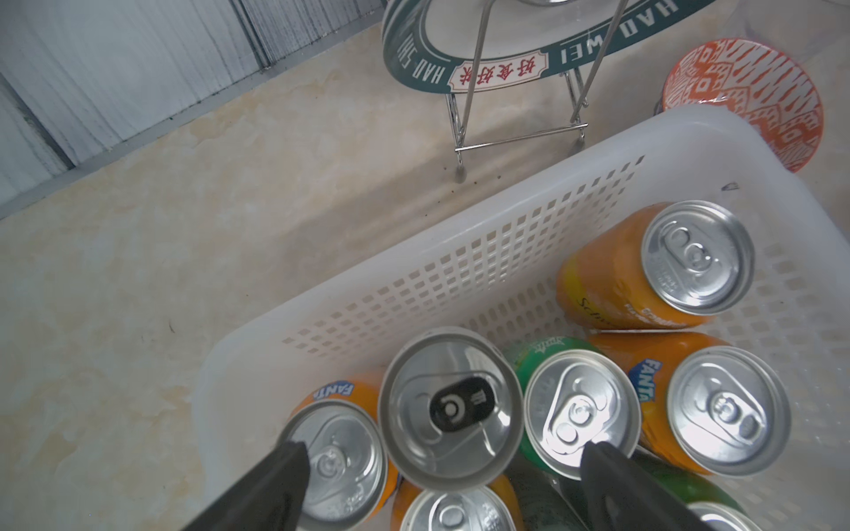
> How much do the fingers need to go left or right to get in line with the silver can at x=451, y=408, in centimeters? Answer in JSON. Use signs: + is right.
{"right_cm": 0.7}
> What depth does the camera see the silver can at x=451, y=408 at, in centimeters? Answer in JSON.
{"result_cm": 11.0}
